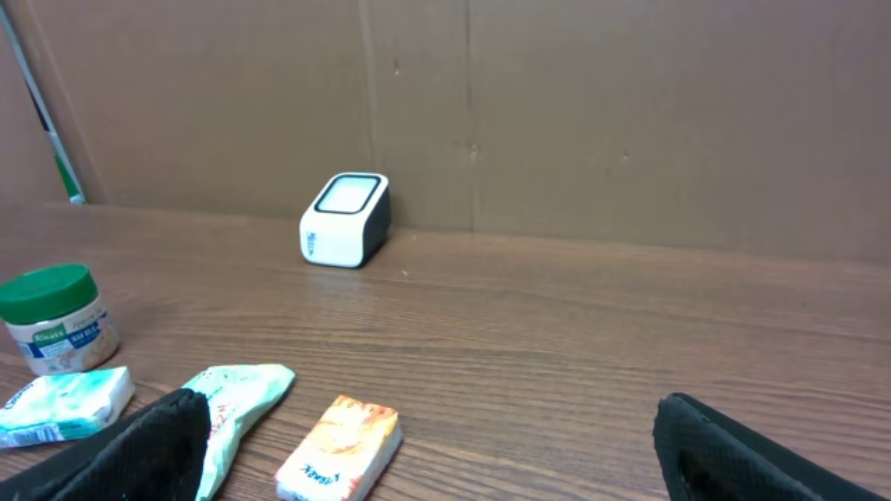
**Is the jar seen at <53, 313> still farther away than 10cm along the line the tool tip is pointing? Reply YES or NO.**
YES.

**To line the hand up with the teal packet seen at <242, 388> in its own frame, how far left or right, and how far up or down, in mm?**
It's 152mm to the left and 167mm down.

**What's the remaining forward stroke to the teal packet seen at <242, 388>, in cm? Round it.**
Around 19cm to go.

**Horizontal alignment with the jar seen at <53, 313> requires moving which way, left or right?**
The answer is left.

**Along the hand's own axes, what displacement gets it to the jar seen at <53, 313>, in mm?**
Move the gripper 324mm to the left, 132mm down and 241mm forward.

